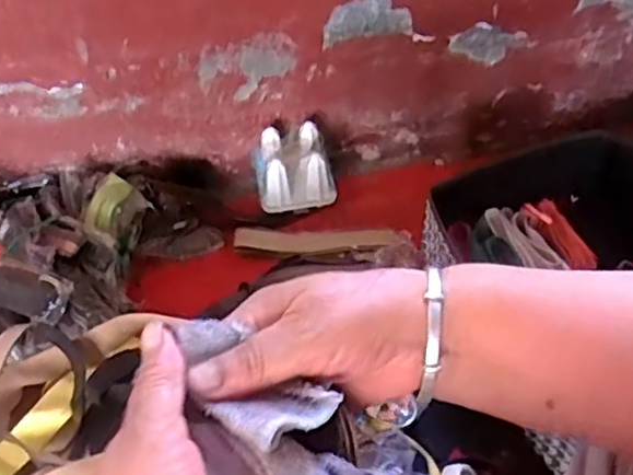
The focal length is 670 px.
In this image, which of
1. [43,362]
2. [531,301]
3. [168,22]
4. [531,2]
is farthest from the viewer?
[531,2]

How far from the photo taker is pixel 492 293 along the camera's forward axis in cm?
30.6

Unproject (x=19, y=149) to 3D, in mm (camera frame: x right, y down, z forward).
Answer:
(-485, -144, 1081)

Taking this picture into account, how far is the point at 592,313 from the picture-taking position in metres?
0.30

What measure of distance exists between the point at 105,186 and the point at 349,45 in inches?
17.03

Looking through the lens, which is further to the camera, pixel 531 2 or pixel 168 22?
pixel 531 2

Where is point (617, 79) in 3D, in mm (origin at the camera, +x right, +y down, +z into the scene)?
(522, -275, 1176)

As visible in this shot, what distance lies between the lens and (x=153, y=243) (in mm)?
1055

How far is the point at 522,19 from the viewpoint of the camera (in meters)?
1.08

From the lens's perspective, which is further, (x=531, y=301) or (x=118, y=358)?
(x=118, y=358)

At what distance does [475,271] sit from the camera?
0.32m

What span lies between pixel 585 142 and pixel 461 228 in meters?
0.20

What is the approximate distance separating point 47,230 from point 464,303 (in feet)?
2.55

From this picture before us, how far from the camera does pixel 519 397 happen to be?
308mm

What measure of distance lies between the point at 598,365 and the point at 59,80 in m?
0.92

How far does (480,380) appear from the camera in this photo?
12.17 inches

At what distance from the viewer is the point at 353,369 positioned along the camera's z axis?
29.5 centimetres

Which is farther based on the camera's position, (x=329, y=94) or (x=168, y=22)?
(x=329, y=94)

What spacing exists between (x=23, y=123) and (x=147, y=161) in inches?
7.87

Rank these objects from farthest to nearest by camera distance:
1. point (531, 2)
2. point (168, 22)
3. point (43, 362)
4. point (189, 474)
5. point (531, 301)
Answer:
point (531, 2)
point (168, 22)
point (43, 362)
point (531, 301)
point (189, 474)

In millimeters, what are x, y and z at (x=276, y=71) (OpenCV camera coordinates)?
(-64, -261, 1052)

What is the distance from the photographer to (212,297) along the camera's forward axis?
97.8cm

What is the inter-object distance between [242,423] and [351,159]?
3.105ft
